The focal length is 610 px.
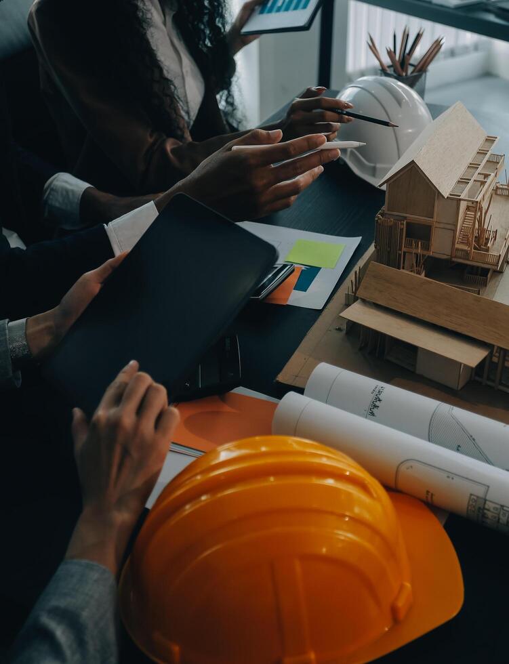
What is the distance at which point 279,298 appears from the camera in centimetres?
97

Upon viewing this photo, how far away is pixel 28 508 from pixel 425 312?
1.74 feet

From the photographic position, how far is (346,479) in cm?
54

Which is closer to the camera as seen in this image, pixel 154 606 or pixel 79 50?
pixel 154 606

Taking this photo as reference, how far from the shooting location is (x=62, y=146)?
4.87 ft

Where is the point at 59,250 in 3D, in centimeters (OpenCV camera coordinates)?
(-31, -13, 96)

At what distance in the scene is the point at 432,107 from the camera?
59.8 inches

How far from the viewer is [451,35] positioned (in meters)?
3.14

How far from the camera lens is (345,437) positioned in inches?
25.7

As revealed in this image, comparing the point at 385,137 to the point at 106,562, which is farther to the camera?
the point at 385,137

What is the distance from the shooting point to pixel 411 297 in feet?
2.62

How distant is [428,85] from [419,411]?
10.1 ft

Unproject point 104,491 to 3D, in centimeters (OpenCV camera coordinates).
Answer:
(-13, 14, 54)

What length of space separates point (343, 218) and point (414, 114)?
252 mm

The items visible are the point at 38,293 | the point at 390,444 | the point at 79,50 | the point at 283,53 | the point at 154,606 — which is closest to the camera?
the point at 154,606

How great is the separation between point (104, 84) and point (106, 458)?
2.99ft

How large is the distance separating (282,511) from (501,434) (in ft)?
0.92

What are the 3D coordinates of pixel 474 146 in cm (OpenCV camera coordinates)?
(33, -28, 91)

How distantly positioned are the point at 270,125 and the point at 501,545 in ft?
3.12

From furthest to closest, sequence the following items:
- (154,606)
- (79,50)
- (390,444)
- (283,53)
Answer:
(283,53) → (79,50) → (390,444) → (154,606)

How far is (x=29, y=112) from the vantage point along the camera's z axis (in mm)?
1482

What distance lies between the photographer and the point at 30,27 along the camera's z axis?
126cm

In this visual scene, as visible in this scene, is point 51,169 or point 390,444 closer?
point 390,444
